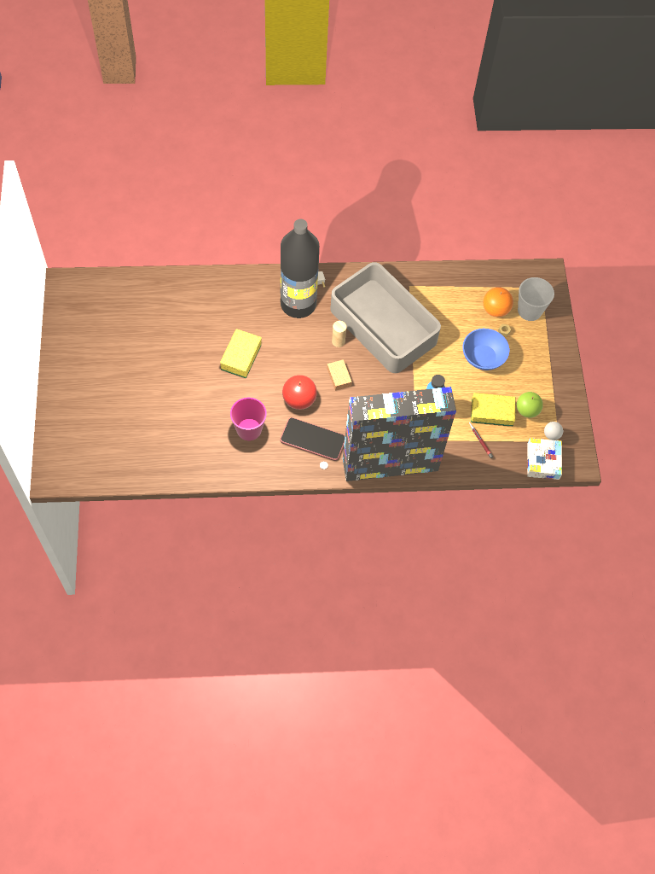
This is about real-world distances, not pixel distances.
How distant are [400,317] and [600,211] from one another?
1.280 meters

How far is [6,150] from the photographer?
12.265ft

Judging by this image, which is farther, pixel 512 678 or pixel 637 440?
pixel 637 440

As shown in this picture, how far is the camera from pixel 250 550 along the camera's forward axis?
124.01 inches

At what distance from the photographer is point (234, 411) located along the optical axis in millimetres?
2559

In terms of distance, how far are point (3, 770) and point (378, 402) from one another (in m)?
1.400

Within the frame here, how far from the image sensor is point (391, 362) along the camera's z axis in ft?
8.707

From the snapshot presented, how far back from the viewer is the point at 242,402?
256.4 cm

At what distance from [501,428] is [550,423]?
4.39 inches

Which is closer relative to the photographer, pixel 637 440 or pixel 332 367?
pixel 332 367

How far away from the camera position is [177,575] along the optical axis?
10.203 ft

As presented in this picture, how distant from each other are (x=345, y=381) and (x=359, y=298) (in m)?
0.245

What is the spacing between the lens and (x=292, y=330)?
2.734 metres

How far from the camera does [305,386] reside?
8.484ft

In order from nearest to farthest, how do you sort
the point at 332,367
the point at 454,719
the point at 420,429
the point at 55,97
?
1. the point at 420,429
2. the point at 332,367
3. the point at 454,719
4. the point at 55,97

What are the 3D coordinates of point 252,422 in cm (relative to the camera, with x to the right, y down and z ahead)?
(-17.3, -3.2, 261.5)

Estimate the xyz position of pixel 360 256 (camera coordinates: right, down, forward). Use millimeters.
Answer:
(104, -570, 3604)
